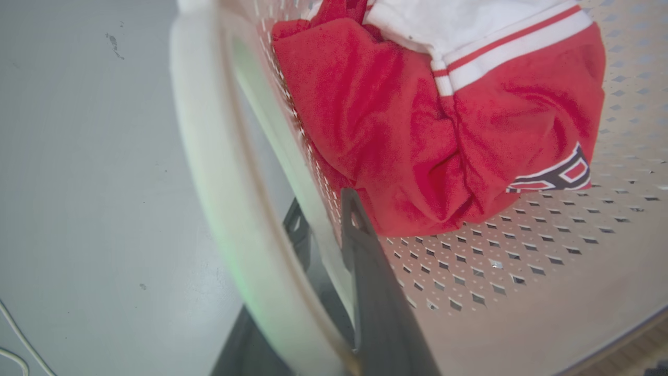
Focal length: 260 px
As seen in the photo, which lies farther from the camera: the spot at (x=425, y=105) or the spot at (x=71, y=18)?
Answer:
the spot at (x=71, y=18)
Tell me how far into the scene the spot at (x=504, y=54) sits, measured from the camera.
Answer:
14.1 cm
How far is the spot at (x=71, y=18) to the spot at (x=331, y=65)?
Answer:
47.7 cm
Estimate the camera's range to the spot at (x=161, y=127).
Answer:
41.3 cm
is the spot at (x=421, y=58) behind the spot at (x=58, y=57) depth-wise
Answer yes or no.
Answer:
no
What's the distance to the spot at (x=331, y=65) from the camera position?
Answer:
15.2 cm
How far is the spot at (x=58, y=57) away from the spot at (x=425, y=105)?
Answer:
54.3 cm
